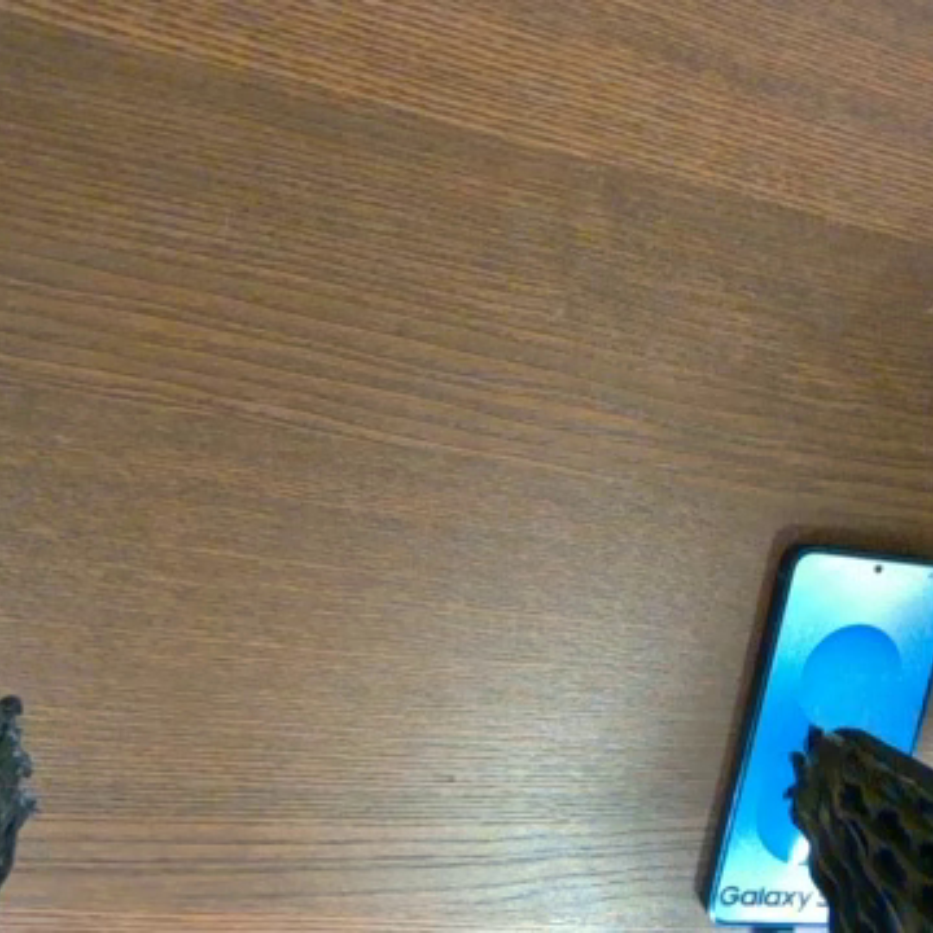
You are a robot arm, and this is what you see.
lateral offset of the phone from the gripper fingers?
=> 16.6 centimeters to the right
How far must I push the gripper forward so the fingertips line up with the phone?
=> 19.4 centimeters
